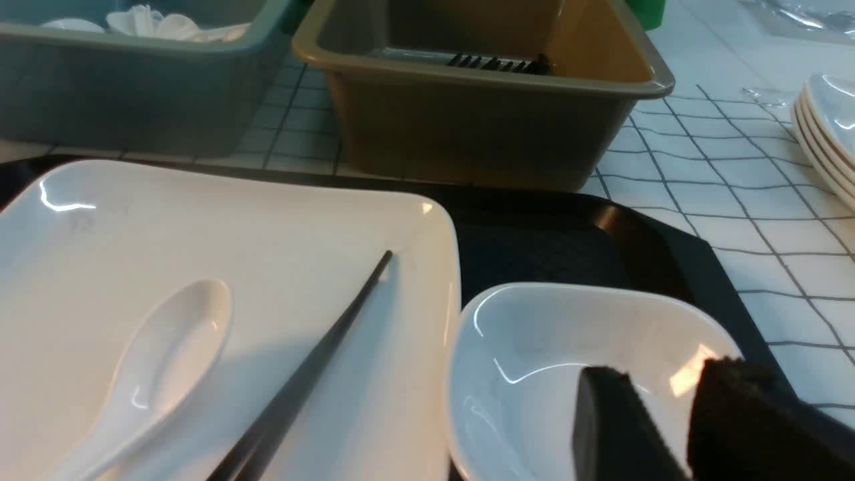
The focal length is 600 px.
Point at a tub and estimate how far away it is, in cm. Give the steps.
Position in the image: (481, 134)
Opposite edges: (332, 96), (663, 96)
Span in the image = 663 - 332 = 331 px
Actual span ≈ 20.0 cm
Distance from the camera = focal length · actual span / span in the image = 600 · 20.0 / 331 = 36.3 cm
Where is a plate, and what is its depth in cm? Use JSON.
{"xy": [234, 267], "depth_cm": 33.8}
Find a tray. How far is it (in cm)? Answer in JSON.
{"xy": [534, 248], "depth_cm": 37.7}
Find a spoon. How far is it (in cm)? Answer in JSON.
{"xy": [161, 361], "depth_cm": 26.4}
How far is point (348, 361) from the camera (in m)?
0.294
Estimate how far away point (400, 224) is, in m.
0.362
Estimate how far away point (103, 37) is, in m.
0.346
